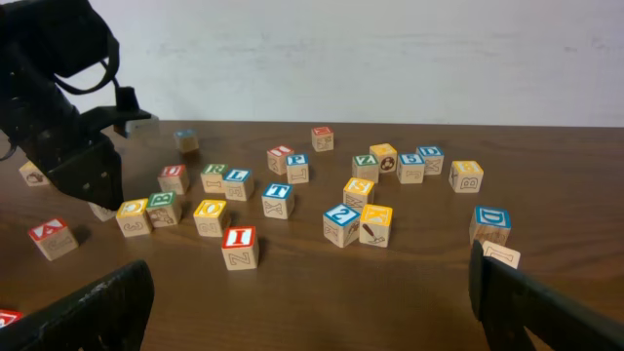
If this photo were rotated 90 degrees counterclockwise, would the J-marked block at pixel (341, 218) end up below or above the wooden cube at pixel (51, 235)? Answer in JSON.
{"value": "above"}
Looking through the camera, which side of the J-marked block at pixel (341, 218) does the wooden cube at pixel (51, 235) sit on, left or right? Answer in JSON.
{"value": "left"}
